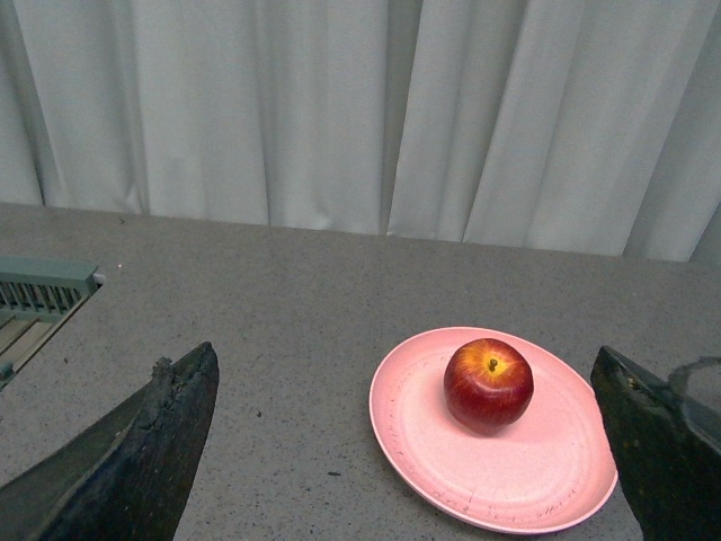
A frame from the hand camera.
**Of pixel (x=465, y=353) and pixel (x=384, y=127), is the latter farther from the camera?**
Yes

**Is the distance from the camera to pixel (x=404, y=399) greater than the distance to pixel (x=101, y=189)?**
No

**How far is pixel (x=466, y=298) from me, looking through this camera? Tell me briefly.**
Looks like 617 millimeters.

